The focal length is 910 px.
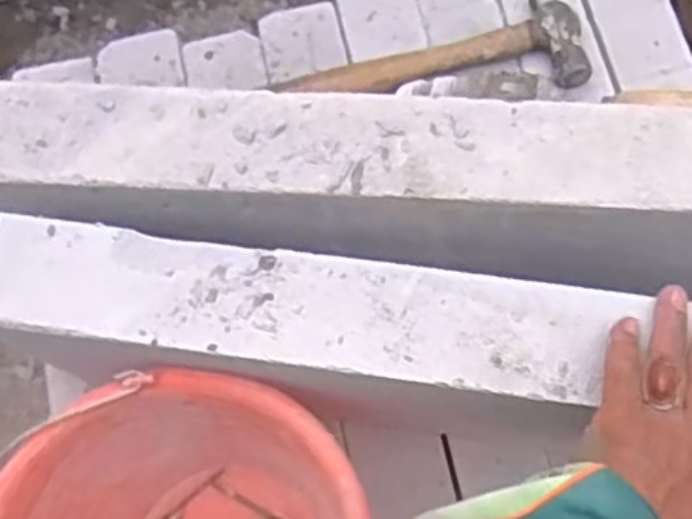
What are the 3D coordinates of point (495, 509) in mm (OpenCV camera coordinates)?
(69, 115, 411)

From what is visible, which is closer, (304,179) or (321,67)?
(304,179)

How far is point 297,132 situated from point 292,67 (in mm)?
269

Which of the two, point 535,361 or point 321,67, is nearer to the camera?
point 535,361

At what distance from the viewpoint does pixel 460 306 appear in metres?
0.542

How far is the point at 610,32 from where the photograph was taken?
818mm

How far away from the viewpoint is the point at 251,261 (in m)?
0.567

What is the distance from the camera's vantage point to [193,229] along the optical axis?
0.628 m

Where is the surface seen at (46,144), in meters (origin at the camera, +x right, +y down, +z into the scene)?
(-0.189, -0.073, 0.606)

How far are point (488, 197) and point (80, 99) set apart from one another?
0.271 m

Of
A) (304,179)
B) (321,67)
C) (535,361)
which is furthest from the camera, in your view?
(321,67)

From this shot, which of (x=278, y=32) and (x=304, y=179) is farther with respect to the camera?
(x=278, y=32)

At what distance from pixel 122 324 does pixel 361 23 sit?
0.404 metres

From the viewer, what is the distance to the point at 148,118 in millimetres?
606

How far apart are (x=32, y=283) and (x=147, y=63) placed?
32.3cm

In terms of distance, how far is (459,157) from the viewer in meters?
0.573

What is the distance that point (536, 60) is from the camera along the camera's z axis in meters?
0.811

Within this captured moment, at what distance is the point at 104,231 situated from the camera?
23.05 inches

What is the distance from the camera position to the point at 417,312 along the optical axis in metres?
0.543

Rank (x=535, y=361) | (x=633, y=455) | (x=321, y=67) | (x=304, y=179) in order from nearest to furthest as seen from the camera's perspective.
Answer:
(x=633, y=455), (x=535, y=361), (x=304, y=179), (x=321, y=67)

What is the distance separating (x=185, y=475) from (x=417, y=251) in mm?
259

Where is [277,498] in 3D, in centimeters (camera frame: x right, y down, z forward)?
(-5.1, 18.1, 69.3)

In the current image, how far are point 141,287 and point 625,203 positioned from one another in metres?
0.303
